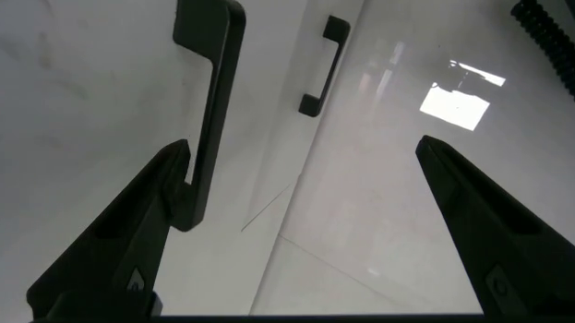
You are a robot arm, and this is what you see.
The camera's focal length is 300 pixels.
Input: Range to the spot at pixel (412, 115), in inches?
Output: 18.9 in
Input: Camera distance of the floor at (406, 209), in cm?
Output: 53.1 cm
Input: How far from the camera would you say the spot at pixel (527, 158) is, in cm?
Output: 42.9 cm
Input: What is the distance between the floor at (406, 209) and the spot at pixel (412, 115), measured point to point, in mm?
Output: 163 mm
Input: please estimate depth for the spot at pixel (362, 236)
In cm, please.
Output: 58.7 cm
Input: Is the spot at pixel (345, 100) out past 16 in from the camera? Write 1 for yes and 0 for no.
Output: 1
